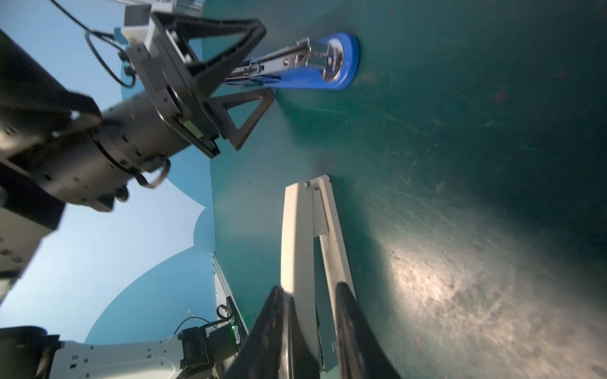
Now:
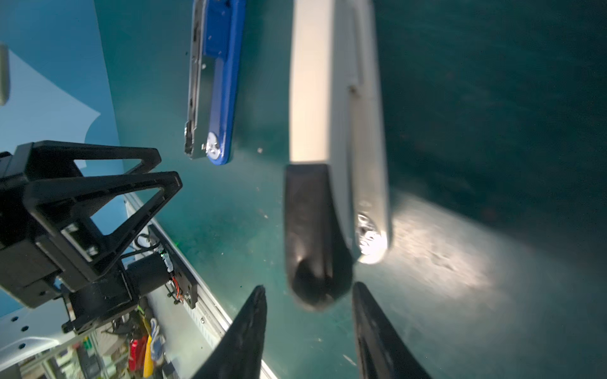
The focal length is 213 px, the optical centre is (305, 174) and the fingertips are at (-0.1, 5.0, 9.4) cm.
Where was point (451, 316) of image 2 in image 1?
out of view
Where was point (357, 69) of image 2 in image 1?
[321, 223]
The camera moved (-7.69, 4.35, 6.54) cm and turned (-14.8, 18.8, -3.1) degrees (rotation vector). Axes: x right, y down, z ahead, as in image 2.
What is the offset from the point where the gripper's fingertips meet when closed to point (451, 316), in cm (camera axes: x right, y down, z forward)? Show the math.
Match in image 1: out of view, so can't triangulate
Depth: about 12.3 cm
Right of the camera: about 8.5 cm
Down from the camera: about 7.7 cm
From the fingertips = (right, down, depth) - fingertips = (8.5, 7.7, 12.3) - (-0.1, 5.0, 9.4) = (8.6, 2.7, 2.9) cm
Between the fingers? no
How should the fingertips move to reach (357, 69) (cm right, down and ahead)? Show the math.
Match in image 1: (321, 223)
Lens distortion: small
With the camera's turn undone = (321, 223) rotated by (14.8, -18.8, 3.1) degrees = (249, 166)
Shift in x = 249 - 357 = -108 px
Pixels from centre = 249 - 305 = -56 px
Depth = (focal length * move right - pixels from centre * move ahead) / shift = (213 * (-7.69) - (-56) * 6.54) / (-108) = (-1637.97 - (-366.24)) / (-108) = -1271.73 / (-108) = 11.8 cm
Right of the camera: about 2.9 cm
Down from the camera: about -5.4 cm
From the fingertips = (right, down, depth) - fingertips = (2.9, -5.4, 11.8) - (-0.1, 5.0, 9.4) = (3.0, -10.4, 2.4) cm
Between the fingers? no
